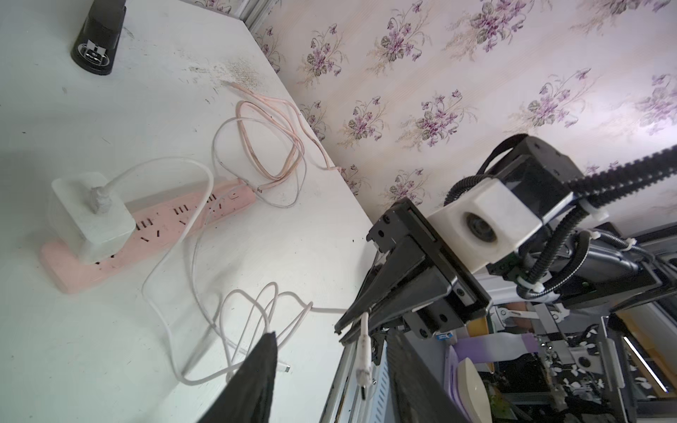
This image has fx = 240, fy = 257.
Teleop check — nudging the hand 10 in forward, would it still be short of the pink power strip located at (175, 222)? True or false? False.
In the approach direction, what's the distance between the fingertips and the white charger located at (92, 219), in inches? 3.8 in.
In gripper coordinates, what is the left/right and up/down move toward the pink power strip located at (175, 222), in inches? 7.3 in to the left, then 2.0 in down.
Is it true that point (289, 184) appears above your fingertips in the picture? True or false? True.
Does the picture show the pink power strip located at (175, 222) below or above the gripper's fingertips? Above.
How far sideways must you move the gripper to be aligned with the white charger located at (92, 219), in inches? 7.2 in to the left.
